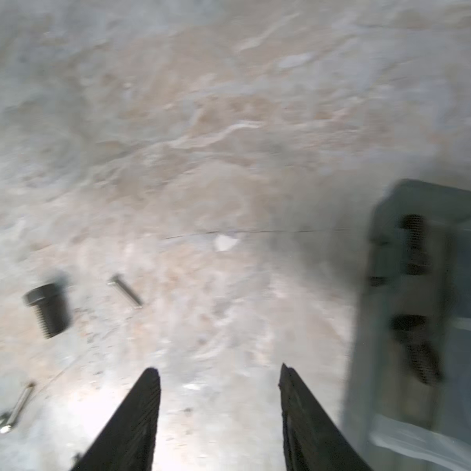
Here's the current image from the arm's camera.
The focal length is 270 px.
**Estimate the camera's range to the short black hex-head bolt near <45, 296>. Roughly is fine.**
roughly 0.24 meters

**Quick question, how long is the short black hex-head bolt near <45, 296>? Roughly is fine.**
roughly 0.04 meters

